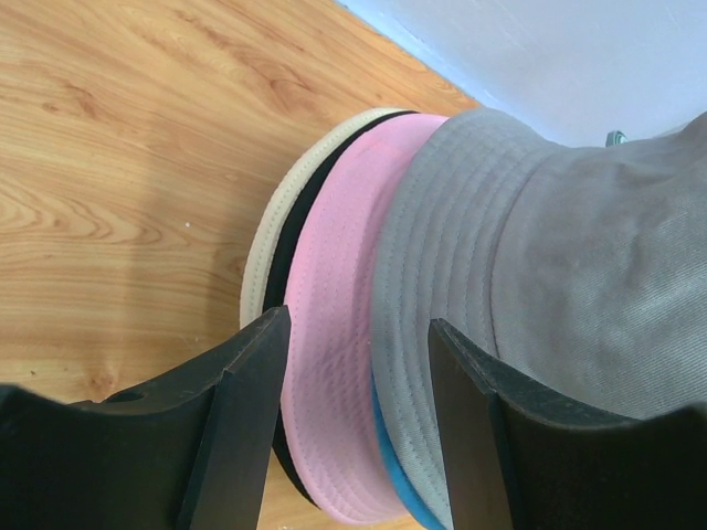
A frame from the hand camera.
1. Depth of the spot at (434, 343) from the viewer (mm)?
Approximately 131 mm.
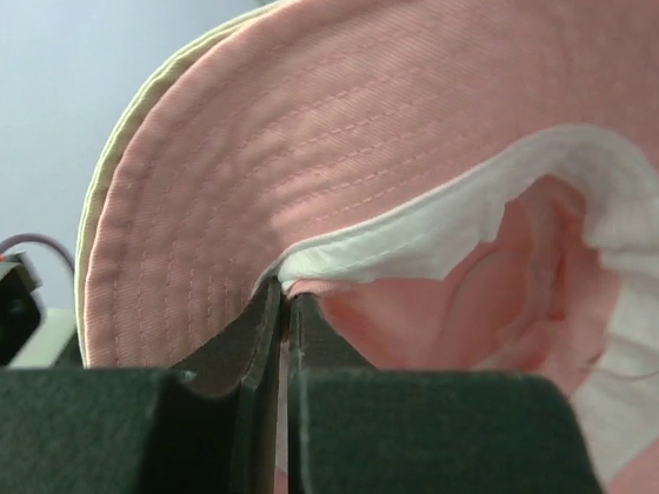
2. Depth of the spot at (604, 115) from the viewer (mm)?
Approximately 152 mm.
